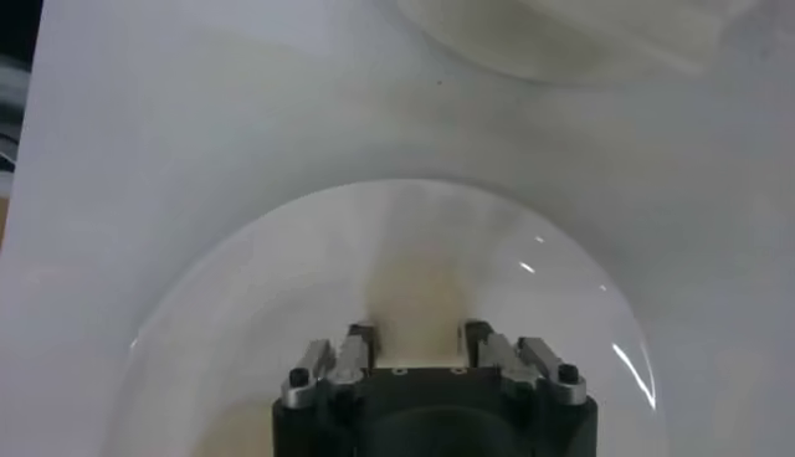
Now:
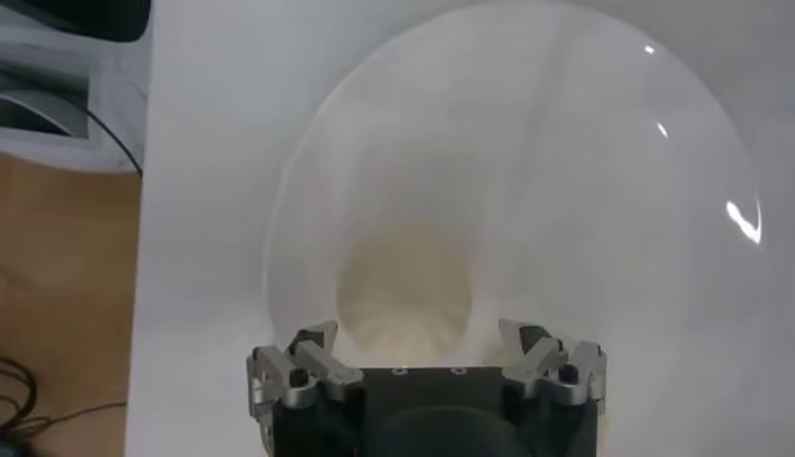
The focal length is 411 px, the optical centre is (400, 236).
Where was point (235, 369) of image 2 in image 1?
out of view
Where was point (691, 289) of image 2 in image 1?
out of view
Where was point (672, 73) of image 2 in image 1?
[566, 257]
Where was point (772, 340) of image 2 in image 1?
out of view
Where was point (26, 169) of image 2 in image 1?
out of view
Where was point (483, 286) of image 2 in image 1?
out of view
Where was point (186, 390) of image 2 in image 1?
out of view
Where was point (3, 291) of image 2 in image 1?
out of view
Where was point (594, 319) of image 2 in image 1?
out of view
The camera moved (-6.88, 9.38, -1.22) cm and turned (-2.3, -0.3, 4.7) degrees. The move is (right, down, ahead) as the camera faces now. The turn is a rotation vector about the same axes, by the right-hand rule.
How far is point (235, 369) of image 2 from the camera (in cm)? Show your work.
Match in image 1: out of view, so can't triangulate
Depth ~ 24.1 cm
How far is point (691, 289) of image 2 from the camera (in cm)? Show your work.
Match in image 1: out of view, so can't triangulate
Depth ~ 27.1 cm
